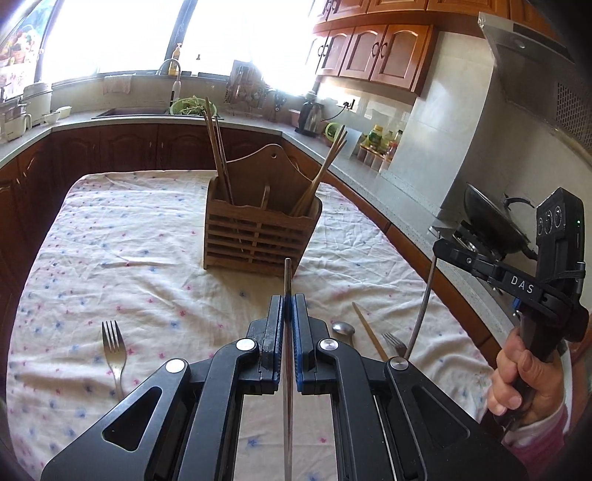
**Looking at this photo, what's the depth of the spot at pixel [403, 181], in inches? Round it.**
36 in.

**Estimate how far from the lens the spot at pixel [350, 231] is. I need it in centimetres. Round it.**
56 cm.

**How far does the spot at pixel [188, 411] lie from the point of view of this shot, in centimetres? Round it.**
5 cm.

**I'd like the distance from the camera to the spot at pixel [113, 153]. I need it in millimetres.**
909 mm.

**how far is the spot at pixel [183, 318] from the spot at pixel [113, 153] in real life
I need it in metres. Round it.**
1.19 m.

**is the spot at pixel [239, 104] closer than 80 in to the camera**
Yes.

